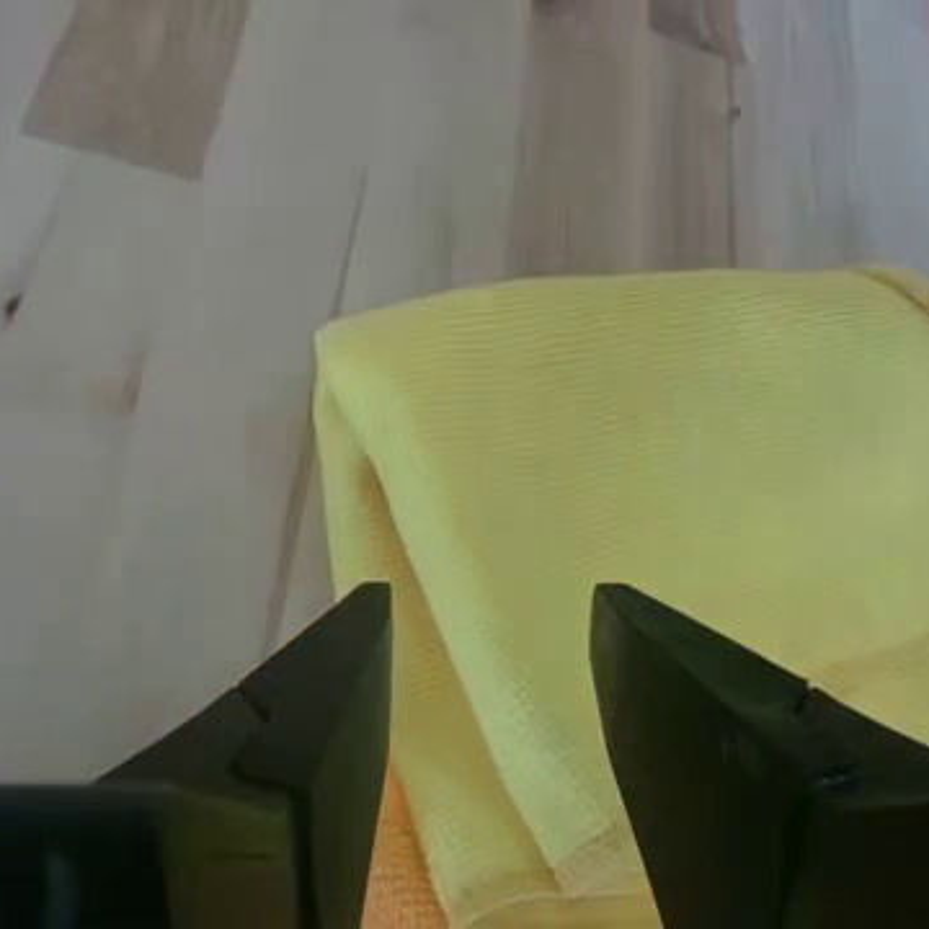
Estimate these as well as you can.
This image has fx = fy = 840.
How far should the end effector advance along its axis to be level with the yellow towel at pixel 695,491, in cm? 9.9
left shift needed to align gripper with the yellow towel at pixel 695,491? No
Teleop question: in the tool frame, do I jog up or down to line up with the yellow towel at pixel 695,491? down
